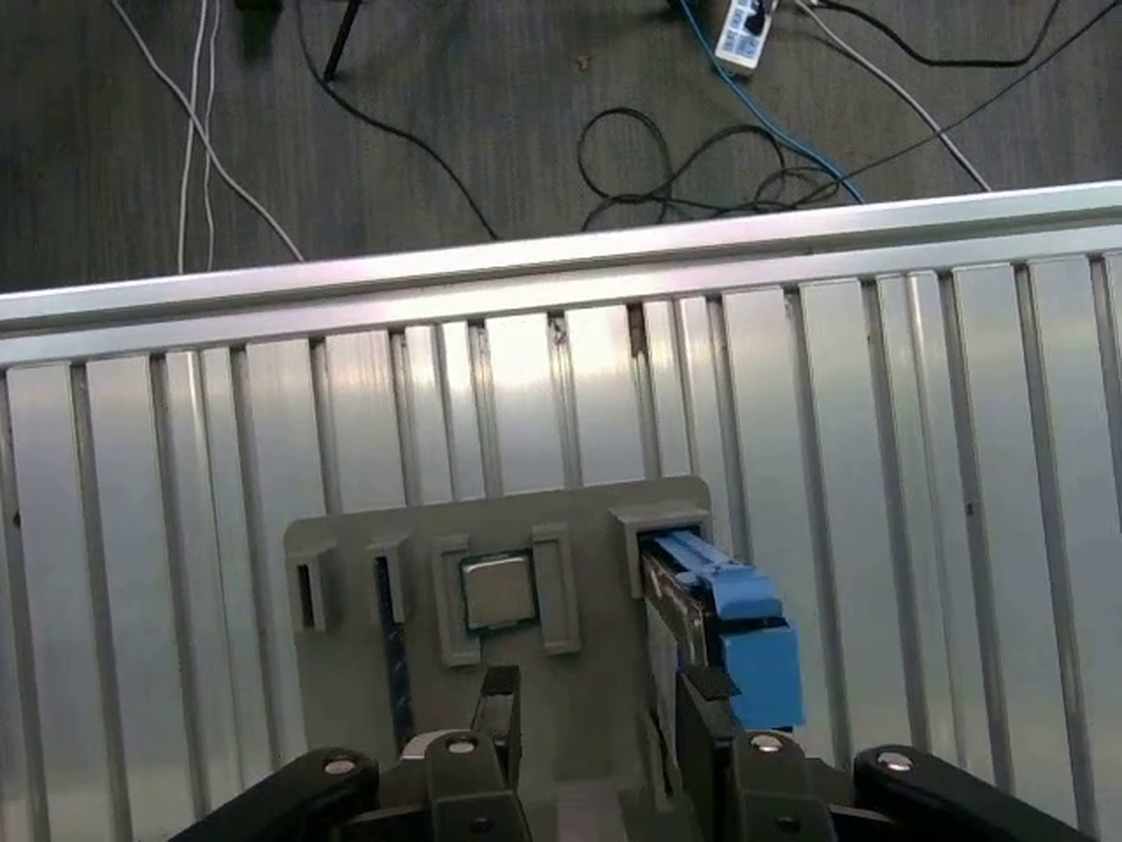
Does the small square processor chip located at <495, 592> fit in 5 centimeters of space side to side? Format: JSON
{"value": true}

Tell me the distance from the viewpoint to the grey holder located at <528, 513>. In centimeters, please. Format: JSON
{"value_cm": 33.7}

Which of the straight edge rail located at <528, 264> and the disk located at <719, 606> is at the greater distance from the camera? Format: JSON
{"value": "straight edge rail"}

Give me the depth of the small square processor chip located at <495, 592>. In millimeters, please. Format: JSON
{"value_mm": 326}

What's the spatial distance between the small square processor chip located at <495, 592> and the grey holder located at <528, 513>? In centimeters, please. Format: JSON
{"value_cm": 4.0}

